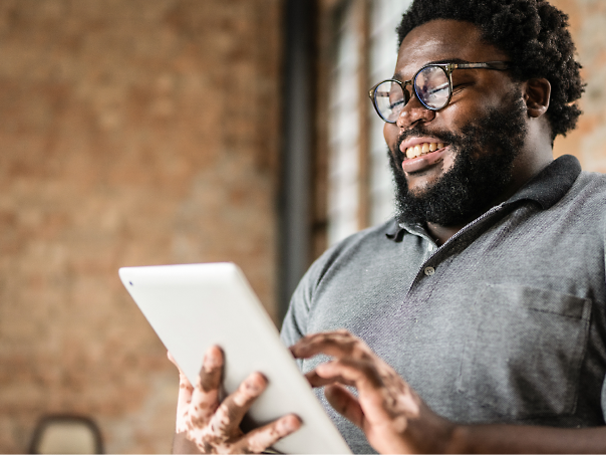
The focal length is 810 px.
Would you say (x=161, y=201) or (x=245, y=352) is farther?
(x=161, y=201)

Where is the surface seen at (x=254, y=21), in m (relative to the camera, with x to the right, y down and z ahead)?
(-0.31, -1.32, 5.29)

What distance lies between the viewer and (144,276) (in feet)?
3.18

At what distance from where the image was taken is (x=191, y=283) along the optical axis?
88 centimetres

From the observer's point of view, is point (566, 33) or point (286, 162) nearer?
point (566, 33)

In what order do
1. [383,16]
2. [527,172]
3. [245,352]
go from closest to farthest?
[245,352], [527,172], [383,16]

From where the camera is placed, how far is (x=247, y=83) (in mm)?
5227

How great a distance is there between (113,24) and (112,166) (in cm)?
88

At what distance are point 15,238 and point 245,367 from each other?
421 centimetres

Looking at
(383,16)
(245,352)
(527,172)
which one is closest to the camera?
(245,352)

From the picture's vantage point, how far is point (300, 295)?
1434 mm

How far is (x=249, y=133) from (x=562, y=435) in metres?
4.48

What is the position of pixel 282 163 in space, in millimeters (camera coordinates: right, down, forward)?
(-126, -405, 5165)

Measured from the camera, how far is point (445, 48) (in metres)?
1.25

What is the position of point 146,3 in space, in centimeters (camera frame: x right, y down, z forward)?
(-96, -138, 515)

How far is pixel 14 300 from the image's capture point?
186 inches

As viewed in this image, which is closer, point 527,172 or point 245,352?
point 245,352

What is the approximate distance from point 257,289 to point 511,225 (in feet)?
13.1

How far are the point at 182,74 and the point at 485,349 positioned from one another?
4386 mm

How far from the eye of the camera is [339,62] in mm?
5062

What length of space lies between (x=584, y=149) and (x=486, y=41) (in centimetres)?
131

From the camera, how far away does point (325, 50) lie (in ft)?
17.1

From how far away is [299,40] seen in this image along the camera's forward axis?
5.11m
